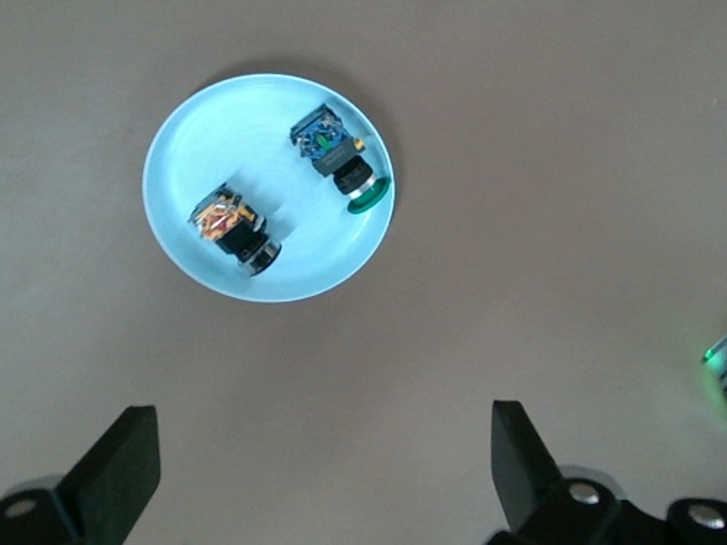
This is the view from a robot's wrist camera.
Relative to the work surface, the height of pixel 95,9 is zero millimetres.
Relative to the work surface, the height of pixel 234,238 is twenty-eight millimetres.
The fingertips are two hundred eighty-eight millimetres off the work surface.
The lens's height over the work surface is four hundred thirteen millimetres.
